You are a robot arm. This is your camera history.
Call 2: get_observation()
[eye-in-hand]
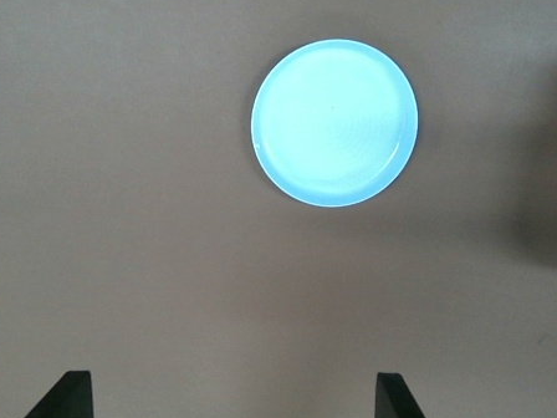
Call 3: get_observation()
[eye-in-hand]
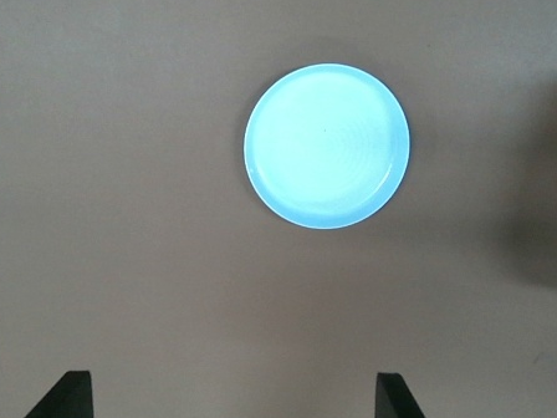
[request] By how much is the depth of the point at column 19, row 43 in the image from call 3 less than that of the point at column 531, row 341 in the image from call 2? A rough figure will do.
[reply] 9 cm
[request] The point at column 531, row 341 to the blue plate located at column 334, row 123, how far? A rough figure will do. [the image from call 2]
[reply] 39 cm
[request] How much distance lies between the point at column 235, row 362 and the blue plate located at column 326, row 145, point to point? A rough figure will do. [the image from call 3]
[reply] 31 cm
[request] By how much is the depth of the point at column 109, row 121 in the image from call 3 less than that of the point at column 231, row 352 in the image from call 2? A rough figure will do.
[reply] 9 cm
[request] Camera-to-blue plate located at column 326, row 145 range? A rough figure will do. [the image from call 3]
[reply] 56 cm
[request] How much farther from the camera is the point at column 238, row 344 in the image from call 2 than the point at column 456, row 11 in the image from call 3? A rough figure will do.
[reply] 11 cm
